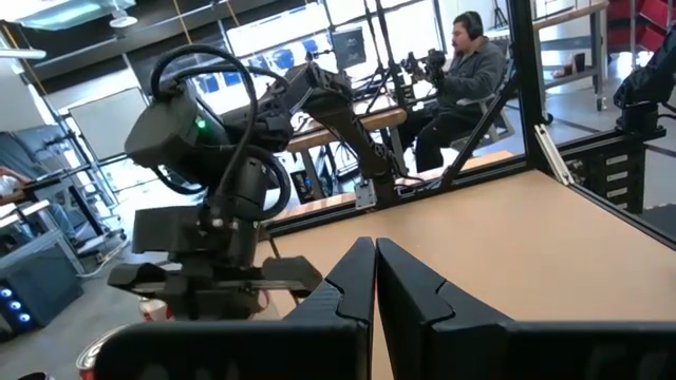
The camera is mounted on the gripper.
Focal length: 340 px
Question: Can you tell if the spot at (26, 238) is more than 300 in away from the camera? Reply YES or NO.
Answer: NO

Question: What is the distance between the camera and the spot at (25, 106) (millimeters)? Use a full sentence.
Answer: The spot at (25, 106) appears at a camera distance of 3822 mm.

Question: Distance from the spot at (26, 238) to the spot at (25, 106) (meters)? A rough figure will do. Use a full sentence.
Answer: The vector from the spot at (25, 106) to the spot at (26, 238) has a length of 1.67 m.

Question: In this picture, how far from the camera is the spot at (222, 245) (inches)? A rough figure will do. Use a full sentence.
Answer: Relative to the camera, the spot at (222, 245) sits at a depth of 11 in.

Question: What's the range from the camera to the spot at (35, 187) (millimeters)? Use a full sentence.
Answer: The distance from the camera to the spot at (35, 187) is 3374 mm.

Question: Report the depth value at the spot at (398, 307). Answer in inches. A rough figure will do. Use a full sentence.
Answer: In camera coordinates, the spot at (398, 307) has a depth of 3 in.

